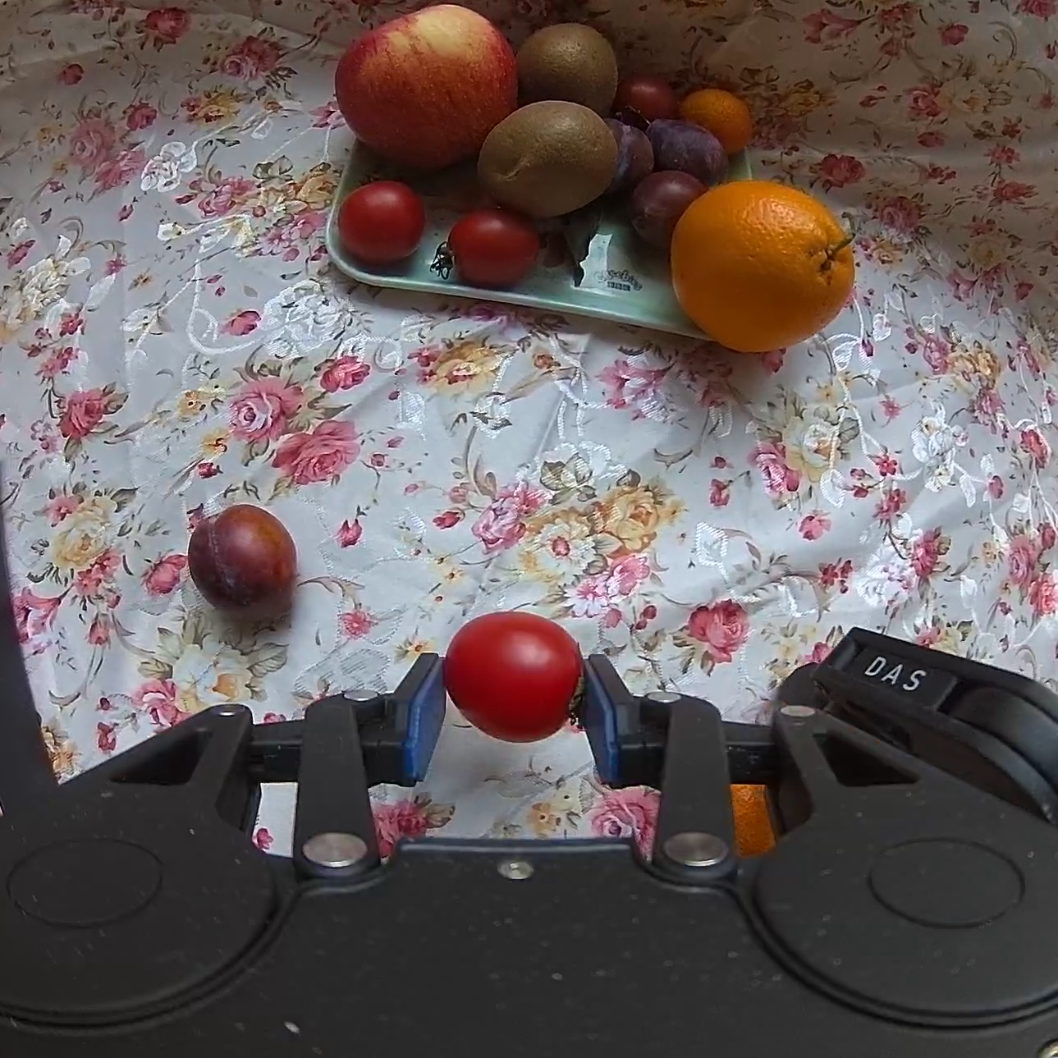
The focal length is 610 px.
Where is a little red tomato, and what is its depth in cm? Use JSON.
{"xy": [510, 666], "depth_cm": 13.5}
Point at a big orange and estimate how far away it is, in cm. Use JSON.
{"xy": [760, 255], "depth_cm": 17.4}
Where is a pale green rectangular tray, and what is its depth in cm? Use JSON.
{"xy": [624, 285], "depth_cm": 23.9}
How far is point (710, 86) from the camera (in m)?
0.239
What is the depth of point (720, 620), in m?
0.214
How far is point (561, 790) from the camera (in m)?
0.197
